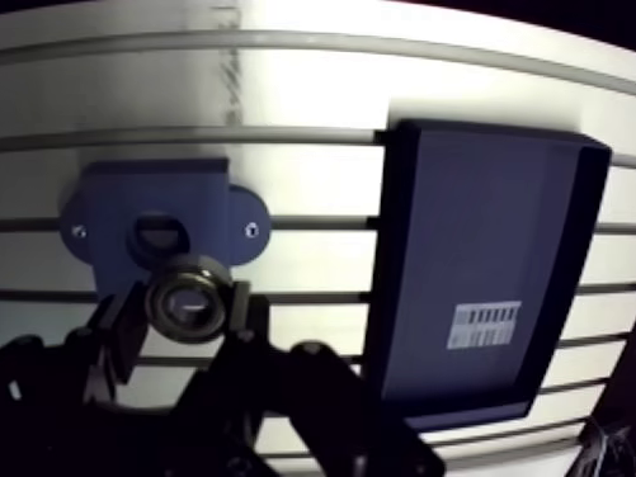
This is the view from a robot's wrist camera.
distance camera to the spot at pixel (90,27) = 0.208 metres
the spot at pixel (236,433) z-depth = 0.096 metres
the spot at pixel (151,242) z-depth = 0.254 metres
